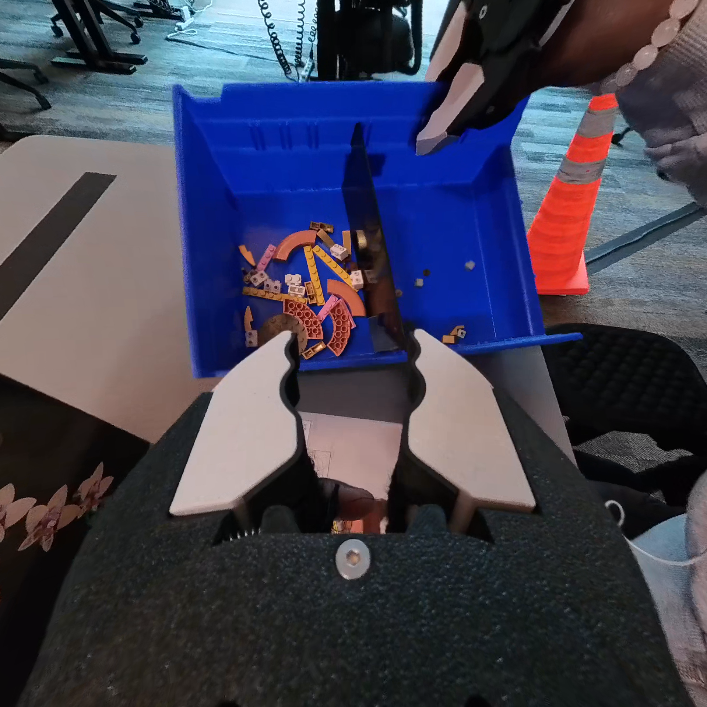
The black divider near (367,229) is how far from the camera? Use a full sentence.
The camera is separated from the black divider near (367,229) by 10.4 inches.
From this vantage point, how far off is the dark flowered sheet near (49,509)? Use a full sentence.
The range from the camera to the dark flowered sheet near (49,509) is 6.5 inches.
Let me know the depth of the orange traffic cone near (570,206). Use a full sentence.
The z-distance from the camera to the orange traffic cone near (570,206) is 38.4 inches.
what depth is the white table near (88,275) at
Use a full sentence.
The depth at the white table near (88,275) is 13.4 inches.
